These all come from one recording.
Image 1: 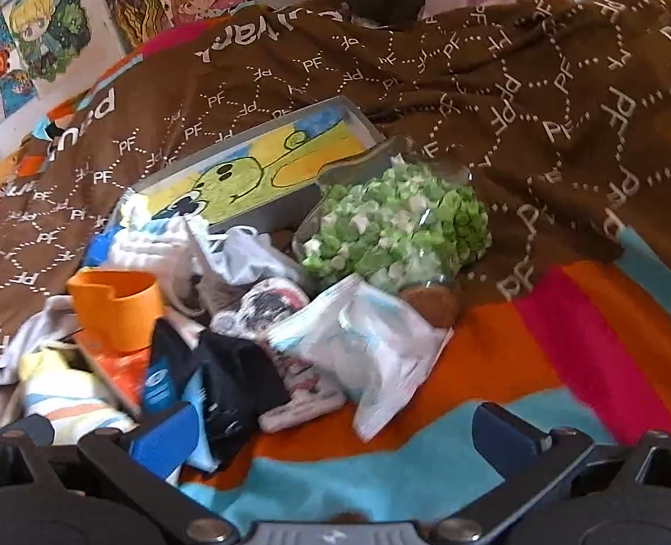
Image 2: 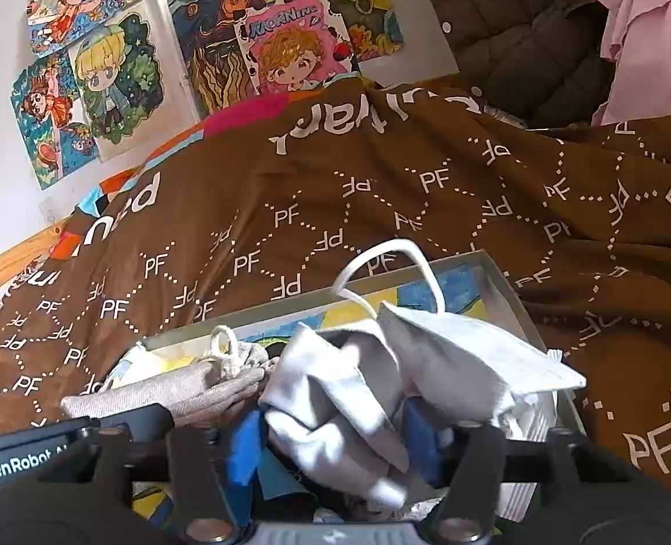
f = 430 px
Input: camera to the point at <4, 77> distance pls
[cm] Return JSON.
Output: {"answer_cm": 91.2}
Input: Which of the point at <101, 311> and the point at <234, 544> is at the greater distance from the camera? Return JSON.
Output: {"answer": "point at <101, 311>"}
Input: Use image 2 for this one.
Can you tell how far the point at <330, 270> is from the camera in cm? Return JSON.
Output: {"answer_cm": 42.5}
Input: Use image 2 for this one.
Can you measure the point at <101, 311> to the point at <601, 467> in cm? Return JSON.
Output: {"answer_cm": 50.4}
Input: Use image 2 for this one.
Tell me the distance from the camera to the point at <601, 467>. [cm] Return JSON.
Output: {"answer_cm": 6.8}
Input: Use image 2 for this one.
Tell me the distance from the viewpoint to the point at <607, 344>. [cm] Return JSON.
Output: {"answer_cm": 20.8}
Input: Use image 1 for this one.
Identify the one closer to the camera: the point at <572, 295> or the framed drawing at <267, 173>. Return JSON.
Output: {"answer": "point at <572, 295>"}
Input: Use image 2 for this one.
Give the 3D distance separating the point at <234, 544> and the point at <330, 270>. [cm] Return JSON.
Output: {"answer_cm": 37.6}
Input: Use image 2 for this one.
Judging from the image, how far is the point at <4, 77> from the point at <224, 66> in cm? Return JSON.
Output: {"answer_cm": 74.3}
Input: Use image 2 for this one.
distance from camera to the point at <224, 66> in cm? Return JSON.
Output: {"answer_cm": 93.4}
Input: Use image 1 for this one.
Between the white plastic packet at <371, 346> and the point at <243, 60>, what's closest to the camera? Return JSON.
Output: {"answer": "white plastic packet at <371, 346>"}
